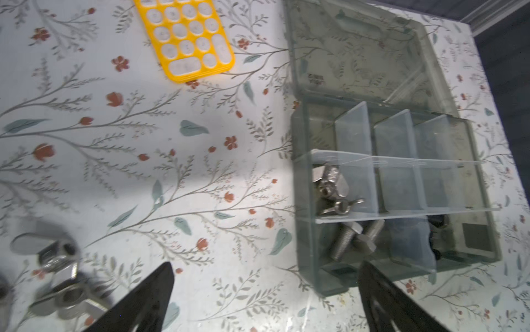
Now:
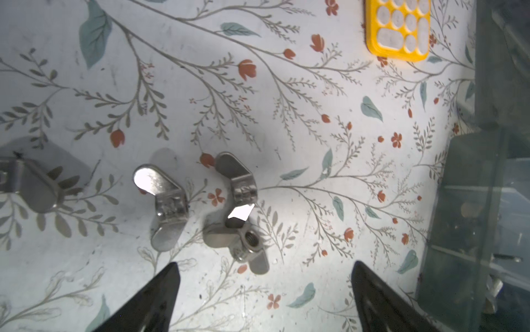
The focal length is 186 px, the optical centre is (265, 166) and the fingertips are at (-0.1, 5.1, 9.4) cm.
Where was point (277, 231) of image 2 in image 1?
[119, 273]
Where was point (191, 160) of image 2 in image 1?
[5, 250]
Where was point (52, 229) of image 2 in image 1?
out of view
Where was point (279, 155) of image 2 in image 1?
[101, 208]
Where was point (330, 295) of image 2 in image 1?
[198, 304]
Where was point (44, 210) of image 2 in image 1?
out of view
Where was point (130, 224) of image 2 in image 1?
out of view
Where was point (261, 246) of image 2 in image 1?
[90, 296]
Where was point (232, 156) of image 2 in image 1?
[26, 234]
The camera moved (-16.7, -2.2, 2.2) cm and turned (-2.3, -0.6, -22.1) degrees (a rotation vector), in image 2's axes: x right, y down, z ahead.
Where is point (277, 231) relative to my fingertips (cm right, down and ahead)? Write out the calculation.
Same point in image 1: (119, 273)
Lens distortion: small
Without the rotation = (119, 273) rotated by (2.3, 0.6, 22.1) degrees = (97, 202)
Shift in x = 97 − 277 = -180 px
Pixels from centre = 97 − 265 = -168 px
Depth = (focal length × move right − pixels from centre × move ahead) / shift = (186 × (-16.7) − (-168) × 2.2) / (-180) = (-3106.2 − (-369.6)) / (-180) = -2736.6 / (-180) = 15.2 cm
Right of the camera ≈ 1.0 cm
Down from the camera ≈ 5.0 cm
From the fingertips = (right, down, depth) − fingertips = (1.0, 5.0, 15.2) − (-0.1, 5.1, 9.4) = (1.1, -0.1, 5.8) cm
Is that point where the fingertips would close? no
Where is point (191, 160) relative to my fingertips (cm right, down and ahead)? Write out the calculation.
Same point in image 1: (5, 250)
Lens distortion: small
Without the rotation = (5, 250) rotated by (2.3, 0.6, 22.1) degrees = (1, 140)
Shift in x = 1 − 191 = -190 px
Pixels from centre = 1 − 265 = -264 px
Depth = (focal length × move right − pixels from centre × move ahead) / shift = (186 × (-16.7) − (-264) × 2.2) / (-190) = (-3106.2 − (-580.8)) / (-190) = -2525.4 / (-190) = 13.3 cm
Right of the camera = (x − centre x) × depth / focal length = (191 − 265) × 13.3 / 186 = -5.3 cm
Down from the camera = (y − centre y) × depth / focal length = (160 − 166) × 13.3 / 186 = -0.4 cm
From the fingertips = (right, down, depth) − fingertips = (-5.3, -0.4, 13.3) − (-0.1, 5.1, 9.4) = (-5.2, -5.5, 3.9) cm
Is that point where the fingertips would close? no
